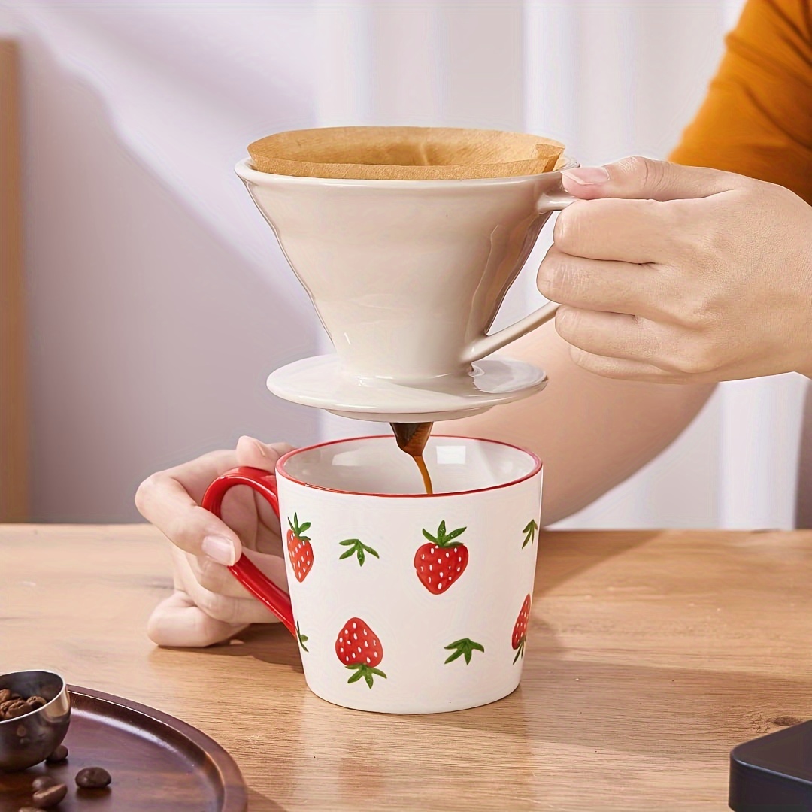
The ceramic pour over dripper at (407,262) is roughly 100 millimetres across.
The ceramic mug at (403,568) is roughly 106 millimetres across.
The actual length of the paper coffee filter at (404,153) is close to 113 millimetres.
Measured along its longest side, the dripper base is about 94 millimetres.
From the look of it, the paper coffee filter at (404,153) is 593 millimetres from the camera.
